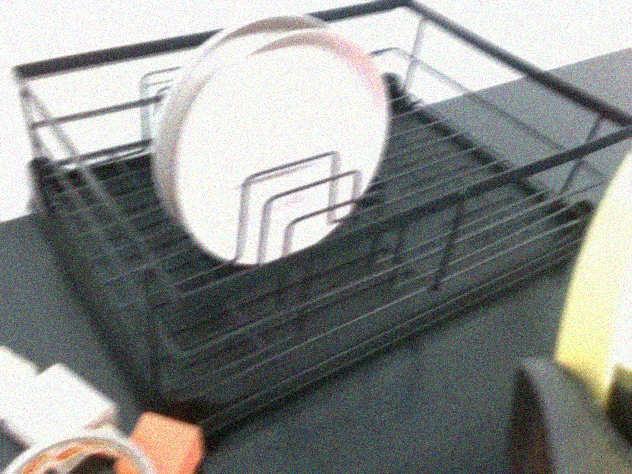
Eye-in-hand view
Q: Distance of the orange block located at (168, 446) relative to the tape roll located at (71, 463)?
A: 6.4cm
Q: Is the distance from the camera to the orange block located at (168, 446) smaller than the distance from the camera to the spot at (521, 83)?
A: Yes
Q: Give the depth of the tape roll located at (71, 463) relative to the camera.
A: Estimated at 39.4cm.
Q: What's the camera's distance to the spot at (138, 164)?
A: I'd say 64.5cm.
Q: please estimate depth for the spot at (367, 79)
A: Its depth is about 52.6cm.
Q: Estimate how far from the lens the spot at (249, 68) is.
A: It's 46.1cm away.
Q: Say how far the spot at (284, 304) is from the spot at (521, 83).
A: Around 54.3cm, point to point.
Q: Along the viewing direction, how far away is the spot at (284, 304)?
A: The depth is 51.9cm.
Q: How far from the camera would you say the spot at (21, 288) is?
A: I'd estimate 52.4cm.
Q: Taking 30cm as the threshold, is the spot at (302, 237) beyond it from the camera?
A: Yes
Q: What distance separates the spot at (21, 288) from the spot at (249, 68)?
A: 25.3cm
